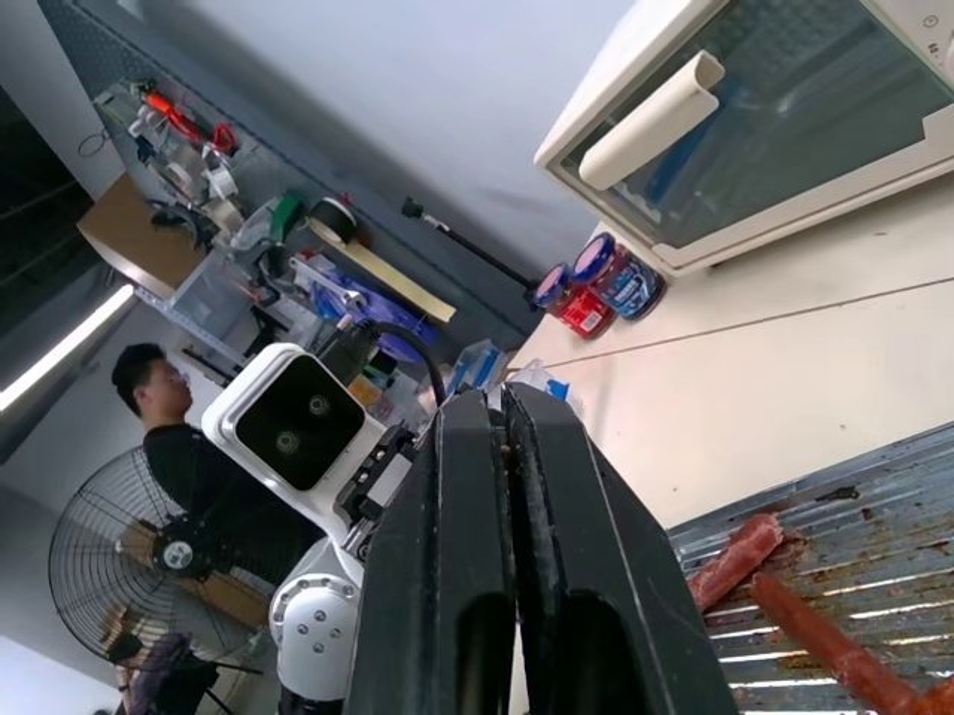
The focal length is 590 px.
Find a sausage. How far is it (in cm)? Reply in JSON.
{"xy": [856, 669], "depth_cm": 21.2}
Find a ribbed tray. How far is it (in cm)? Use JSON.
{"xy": [869, 554], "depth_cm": 24.4}
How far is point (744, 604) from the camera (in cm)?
28.0
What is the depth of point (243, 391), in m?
0.23
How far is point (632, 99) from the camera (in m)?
0.41
